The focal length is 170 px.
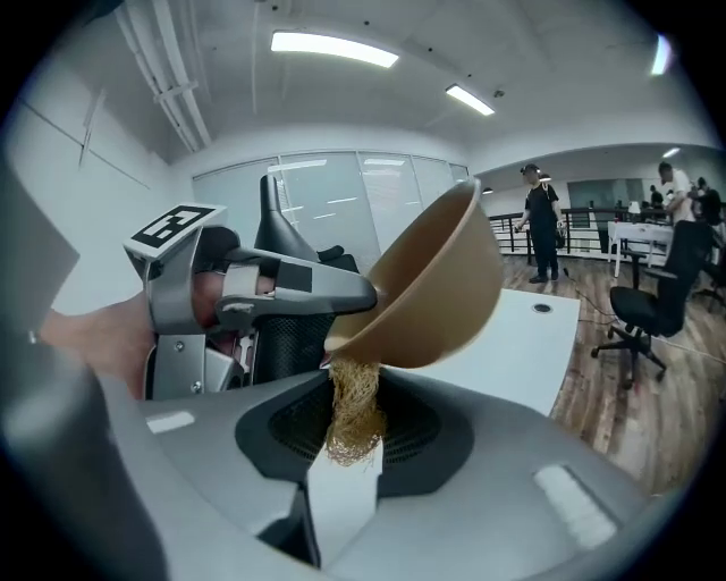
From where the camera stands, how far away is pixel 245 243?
1668mm

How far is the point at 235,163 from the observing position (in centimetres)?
146.9

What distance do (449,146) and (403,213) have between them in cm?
230.2

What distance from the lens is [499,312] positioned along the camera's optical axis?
422 mm

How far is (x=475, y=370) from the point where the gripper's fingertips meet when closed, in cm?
30.9

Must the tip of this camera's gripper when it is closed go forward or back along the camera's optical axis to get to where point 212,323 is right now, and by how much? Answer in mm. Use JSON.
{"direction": "back", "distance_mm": 23}

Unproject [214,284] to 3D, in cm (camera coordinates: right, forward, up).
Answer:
(-8.5, 8.2, 0.0)

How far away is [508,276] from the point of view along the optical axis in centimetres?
230.1

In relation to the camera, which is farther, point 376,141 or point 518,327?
point 376,141

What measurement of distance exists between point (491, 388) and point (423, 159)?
11.642 feet

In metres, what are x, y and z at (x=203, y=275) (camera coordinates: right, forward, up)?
(-0.094, 0.081, 0.006)

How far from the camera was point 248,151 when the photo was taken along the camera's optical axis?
59.29 inches

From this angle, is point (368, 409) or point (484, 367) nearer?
point (368, 409)

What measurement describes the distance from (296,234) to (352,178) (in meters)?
2.254

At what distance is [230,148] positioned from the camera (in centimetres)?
139.9

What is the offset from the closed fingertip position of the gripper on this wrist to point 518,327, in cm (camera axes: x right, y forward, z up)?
(40.4, 22.9, -5.4)

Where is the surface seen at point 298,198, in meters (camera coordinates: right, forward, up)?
(-0.746, 1.862, 1.041)

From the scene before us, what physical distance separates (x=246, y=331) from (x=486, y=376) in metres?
0.372

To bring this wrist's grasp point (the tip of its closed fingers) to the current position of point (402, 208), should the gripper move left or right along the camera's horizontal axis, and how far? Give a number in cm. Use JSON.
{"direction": "right", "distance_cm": 64.2}

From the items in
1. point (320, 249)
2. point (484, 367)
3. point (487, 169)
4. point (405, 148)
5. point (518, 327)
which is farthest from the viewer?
point (487, 169)

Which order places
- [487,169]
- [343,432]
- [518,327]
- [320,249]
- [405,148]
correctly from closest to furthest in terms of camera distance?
[343,432], [518,327], [320,249], [405,148], [487,169]

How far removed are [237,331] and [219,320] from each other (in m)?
0.016

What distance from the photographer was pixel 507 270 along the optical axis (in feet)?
8.215

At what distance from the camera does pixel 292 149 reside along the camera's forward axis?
171.9 cm

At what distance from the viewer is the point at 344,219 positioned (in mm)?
2129

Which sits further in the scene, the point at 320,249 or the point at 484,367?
the point at 320,249

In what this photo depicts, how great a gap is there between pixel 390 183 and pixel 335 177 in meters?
0.880
